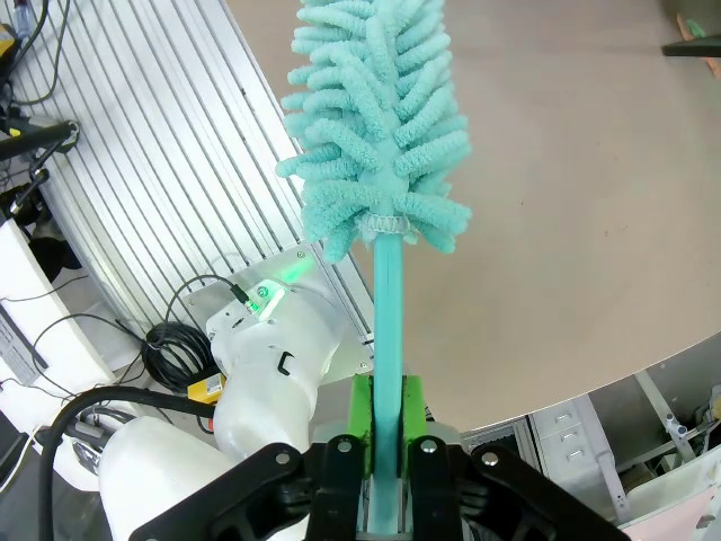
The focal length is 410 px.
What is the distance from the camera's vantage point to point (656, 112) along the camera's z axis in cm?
31.2

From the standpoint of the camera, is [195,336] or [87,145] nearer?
[87,145]

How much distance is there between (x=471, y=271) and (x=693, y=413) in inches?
90.12

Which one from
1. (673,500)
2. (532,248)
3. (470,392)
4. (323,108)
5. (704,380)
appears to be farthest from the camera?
(704,380)

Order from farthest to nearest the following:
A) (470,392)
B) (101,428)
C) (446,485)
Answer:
(101,428) > (470,392) > (446,485)

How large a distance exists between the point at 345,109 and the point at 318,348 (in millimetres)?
444

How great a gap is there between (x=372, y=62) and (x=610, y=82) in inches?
12.88

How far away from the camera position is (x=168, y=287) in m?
0.629

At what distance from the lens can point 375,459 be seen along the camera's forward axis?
0.399ft

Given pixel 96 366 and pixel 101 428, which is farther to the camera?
pixel 101 428

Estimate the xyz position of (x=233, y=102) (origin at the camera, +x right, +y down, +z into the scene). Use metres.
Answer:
(-0.165, -0.235, 0.485)

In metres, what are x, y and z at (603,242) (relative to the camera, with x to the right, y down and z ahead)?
(0.264, -0.040, 0.385)

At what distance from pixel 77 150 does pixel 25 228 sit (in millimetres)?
176

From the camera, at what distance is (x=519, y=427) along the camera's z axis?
148.5cm

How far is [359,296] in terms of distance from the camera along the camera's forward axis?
1.953 ft

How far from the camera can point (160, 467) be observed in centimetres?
28.3

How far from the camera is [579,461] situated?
1.229m

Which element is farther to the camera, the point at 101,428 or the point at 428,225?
the point at 101,428

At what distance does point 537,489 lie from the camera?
8.5cm

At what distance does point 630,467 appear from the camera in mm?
1565

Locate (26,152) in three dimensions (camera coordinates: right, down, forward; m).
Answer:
(-0.387, -0.148, 0.343)

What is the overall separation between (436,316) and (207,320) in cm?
38.0

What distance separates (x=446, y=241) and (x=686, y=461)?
158.6 centimetres
